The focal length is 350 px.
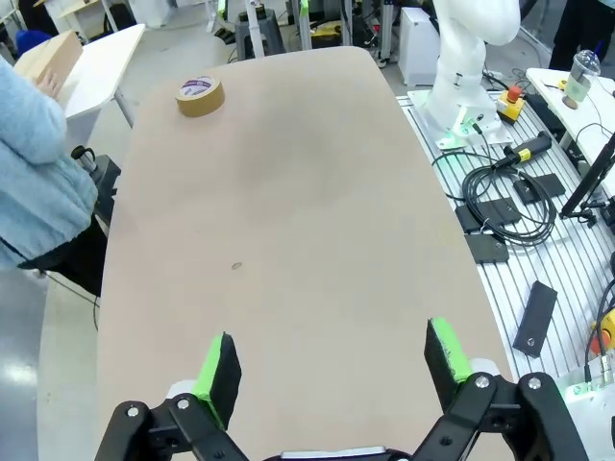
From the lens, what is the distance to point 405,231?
0.528 metres

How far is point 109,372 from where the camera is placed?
439mm

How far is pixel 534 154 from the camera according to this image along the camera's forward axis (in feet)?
2.468

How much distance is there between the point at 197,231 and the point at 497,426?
53.4cm

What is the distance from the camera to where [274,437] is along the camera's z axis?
1.274ft

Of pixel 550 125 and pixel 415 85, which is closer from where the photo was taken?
pixel 550 125

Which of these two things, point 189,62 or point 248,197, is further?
point 189,62

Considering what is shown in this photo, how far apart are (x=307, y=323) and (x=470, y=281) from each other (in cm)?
24.9

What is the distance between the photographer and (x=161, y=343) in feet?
1.513

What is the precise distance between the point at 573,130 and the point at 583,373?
2.179ft

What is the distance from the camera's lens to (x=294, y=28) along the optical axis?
2.669 m

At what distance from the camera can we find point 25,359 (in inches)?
52.33

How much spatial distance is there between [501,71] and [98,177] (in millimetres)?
2909

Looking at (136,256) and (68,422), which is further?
(68,422)

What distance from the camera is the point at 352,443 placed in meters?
0.378

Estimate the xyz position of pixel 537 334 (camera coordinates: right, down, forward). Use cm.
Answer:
(44.2, 19.0, 54.0)

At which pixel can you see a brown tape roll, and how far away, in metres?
(201,94), 0.682 metres

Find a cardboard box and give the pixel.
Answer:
(47,61)

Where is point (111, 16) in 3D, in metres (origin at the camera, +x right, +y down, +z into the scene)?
(-1.870, -2.107, 2.507)
